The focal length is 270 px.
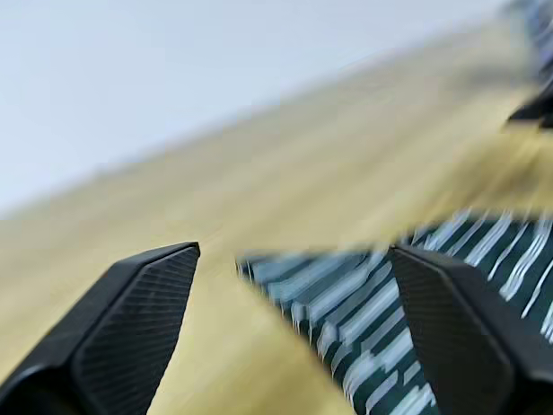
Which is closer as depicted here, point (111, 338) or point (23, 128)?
point (111, 338)

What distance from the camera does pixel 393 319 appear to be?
248 millimetres

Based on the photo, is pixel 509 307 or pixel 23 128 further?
pixel 23 128

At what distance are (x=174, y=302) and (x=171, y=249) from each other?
1.6 centimetres

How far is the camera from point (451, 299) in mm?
59

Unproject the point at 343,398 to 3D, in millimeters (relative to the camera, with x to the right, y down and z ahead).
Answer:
(54, 155, 211)

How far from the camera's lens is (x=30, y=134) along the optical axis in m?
0.563

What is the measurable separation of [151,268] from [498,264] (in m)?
0.333

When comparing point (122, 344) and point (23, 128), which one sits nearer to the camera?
point (122, 344)

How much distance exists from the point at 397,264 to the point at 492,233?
308 mm

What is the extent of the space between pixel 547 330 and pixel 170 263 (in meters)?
0.300

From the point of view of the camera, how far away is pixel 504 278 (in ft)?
0.838

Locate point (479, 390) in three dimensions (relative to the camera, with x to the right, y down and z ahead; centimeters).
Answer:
(4.0, 3.6, 5.0)

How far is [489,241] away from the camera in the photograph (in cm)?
30.1

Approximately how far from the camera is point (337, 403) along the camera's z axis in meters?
0.209

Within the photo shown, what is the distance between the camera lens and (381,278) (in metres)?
0.290

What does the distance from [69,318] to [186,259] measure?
37mm

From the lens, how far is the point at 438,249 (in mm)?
307

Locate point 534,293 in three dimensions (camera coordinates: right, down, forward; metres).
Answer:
(0.237, 0.079, 0.237)

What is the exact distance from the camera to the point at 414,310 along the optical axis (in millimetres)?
79
